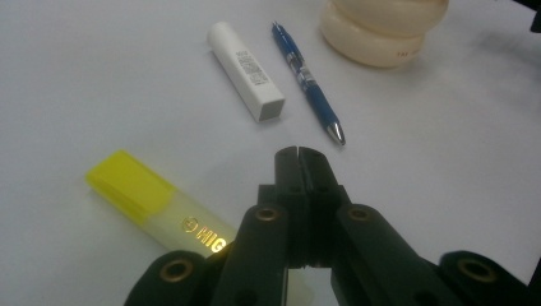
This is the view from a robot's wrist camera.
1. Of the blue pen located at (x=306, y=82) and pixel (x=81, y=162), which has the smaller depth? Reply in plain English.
Pixel (x=81, y=162) sits closer.
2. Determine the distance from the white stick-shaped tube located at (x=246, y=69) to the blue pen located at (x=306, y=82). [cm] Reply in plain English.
About 4.9 centimeters apart.
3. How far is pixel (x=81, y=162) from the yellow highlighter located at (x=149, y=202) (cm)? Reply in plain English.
Approximately 5.4 centimeters.
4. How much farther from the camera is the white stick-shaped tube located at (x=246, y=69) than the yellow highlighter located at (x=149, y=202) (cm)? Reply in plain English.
My estimate is 6.2 centimeters.
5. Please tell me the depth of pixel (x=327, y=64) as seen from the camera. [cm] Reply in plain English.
The depth is 24.8 centimeters.
